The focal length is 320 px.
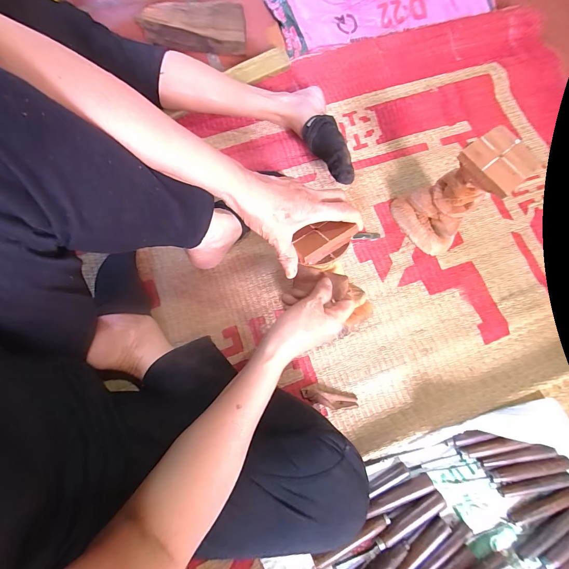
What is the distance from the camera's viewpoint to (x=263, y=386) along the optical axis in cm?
33.4

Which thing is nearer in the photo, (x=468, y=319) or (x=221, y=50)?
(x=468, y=319)

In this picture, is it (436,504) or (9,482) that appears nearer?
(9,482)

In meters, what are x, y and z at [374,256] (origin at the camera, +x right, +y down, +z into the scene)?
(0.154, -0.049, 0.542)

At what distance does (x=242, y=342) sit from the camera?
501 millimetres

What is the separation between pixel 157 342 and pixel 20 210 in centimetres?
30.6

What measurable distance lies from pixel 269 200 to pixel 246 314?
0.773 ft

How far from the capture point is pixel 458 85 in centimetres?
61.2

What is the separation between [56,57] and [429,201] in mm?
489

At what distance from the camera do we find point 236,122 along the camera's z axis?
1.938 ft

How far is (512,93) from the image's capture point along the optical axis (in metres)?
0.625

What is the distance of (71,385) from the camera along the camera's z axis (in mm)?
342

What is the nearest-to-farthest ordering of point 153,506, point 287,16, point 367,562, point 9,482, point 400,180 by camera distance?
point 9,482, point 153,506, point 367,562, point 400,180, point 287,16

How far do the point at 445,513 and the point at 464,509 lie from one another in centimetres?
2.9

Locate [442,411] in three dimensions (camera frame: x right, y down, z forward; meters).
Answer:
(0.231, 0.186, 0.463)

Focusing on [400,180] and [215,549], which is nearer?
[215,549]

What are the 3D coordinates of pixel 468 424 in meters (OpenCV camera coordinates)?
(0.254, 0.194, 0.435)

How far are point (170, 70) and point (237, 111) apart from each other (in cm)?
12.1

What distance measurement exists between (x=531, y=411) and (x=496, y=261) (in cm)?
23.9

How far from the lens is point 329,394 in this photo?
18.78 inches

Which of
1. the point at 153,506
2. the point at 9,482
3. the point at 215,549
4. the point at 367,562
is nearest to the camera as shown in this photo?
the point at 9,482

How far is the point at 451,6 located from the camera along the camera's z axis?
64.0 cm

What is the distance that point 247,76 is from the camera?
0.599 metres
